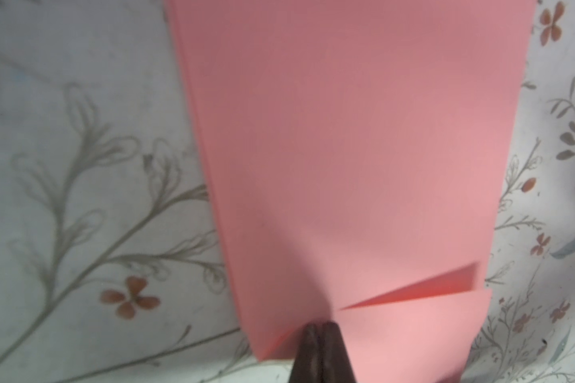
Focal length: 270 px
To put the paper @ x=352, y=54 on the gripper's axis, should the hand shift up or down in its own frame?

up

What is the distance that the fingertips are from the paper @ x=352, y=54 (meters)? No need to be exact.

0.09

